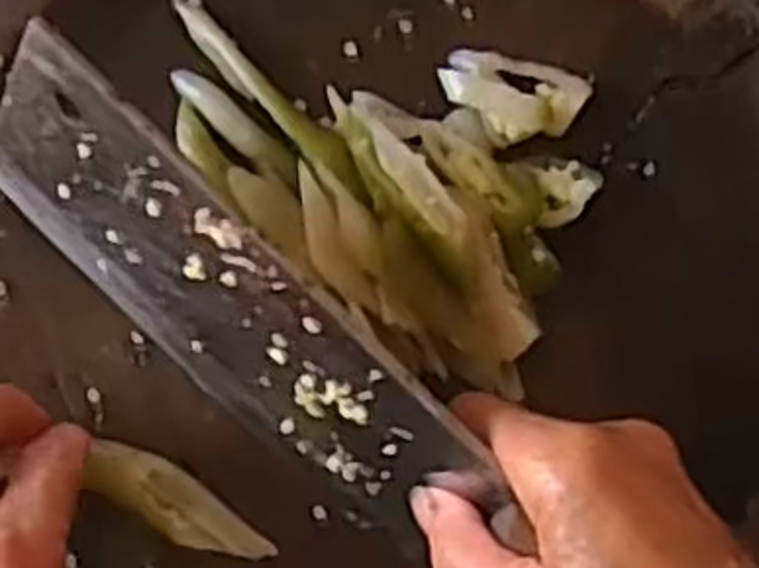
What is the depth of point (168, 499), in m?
0.430
